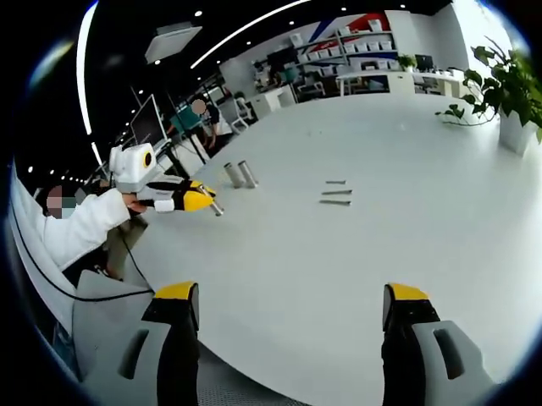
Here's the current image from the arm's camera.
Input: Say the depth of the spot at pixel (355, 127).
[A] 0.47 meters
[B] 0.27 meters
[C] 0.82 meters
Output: [A]
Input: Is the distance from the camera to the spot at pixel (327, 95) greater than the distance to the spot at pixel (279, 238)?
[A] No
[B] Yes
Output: [B]
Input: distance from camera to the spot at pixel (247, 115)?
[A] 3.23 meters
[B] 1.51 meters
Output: [A]
